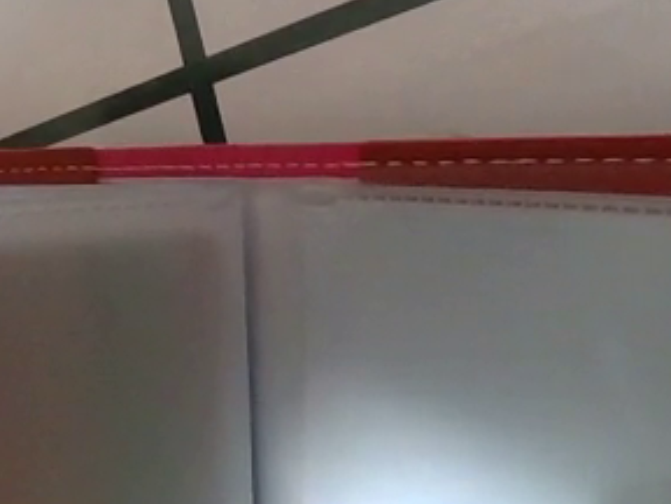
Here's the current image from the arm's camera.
Along the camera's viewing axis, the spot at pixel (259, 66) is 13.0 cm out.
Along the camera's viewing axis, the spot at pixel (467, 40) is 11.9 cm out.
Along the camera's viewing axis, the spot at pixel (436, 68) is 12.0 cm out.
